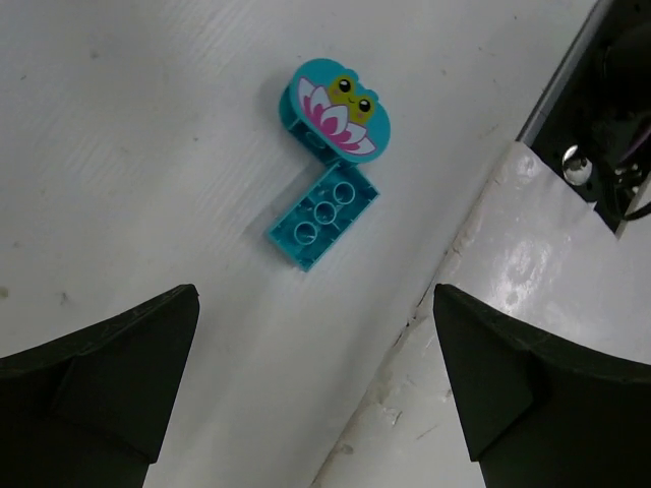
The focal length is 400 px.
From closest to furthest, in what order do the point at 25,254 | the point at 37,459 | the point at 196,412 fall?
the point at 37,459
the point at 25,254
the point at 196,412

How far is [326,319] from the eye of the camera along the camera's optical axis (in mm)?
250

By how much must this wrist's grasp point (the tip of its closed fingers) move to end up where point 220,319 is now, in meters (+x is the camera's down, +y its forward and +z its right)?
(0.024, 0.081, -0.057)

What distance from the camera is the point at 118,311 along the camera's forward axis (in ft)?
0.70

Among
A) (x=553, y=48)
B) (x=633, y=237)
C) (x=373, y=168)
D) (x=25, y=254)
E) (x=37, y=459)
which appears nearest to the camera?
(x=37, y=459)

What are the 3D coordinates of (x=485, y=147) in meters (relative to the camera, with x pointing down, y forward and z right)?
(-0.072, 0.279, 0.111)

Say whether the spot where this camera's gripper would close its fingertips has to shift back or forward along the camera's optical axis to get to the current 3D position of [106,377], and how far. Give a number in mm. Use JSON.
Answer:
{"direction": "back", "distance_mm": 60}

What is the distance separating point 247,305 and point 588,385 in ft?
0.64

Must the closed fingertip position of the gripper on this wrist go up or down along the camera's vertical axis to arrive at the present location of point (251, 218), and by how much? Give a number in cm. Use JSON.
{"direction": "up", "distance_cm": 3.5}

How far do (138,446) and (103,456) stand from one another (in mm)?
18

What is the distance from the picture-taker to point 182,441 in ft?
0.75

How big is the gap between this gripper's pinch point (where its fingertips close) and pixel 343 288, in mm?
104

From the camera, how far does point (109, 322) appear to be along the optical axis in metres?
0.10

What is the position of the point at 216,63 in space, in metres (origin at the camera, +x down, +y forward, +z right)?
(-0.105, 0.222, -0.063)

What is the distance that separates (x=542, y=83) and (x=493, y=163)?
74 millimetres

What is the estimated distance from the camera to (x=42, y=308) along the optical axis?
20.3cm

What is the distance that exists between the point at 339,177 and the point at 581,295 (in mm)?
221

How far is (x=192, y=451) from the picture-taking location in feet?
0.76

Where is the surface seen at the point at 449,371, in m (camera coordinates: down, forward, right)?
(0.041, 0.133, 0.040)

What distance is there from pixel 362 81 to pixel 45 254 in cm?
20.4

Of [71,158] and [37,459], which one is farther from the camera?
[71,158]

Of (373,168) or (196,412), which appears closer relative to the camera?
(196,412)

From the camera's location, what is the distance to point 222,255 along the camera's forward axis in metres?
0.23

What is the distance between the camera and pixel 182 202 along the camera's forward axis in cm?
22.1

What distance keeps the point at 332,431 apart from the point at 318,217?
0.14m

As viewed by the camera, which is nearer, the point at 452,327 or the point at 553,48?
the point at 452,327

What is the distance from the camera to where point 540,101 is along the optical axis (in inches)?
11.48
